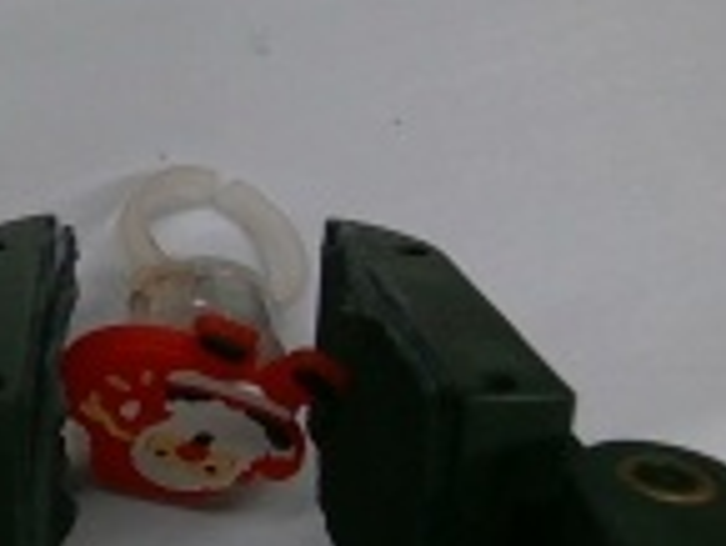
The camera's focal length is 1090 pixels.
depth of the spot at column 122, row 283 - 11 cm
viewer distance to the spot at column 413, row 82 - 13 cm
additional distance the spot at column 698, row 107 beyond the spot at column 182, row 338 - 6 cm
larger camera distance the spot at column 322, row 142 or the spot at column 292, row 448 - the spot at column 322, row 142
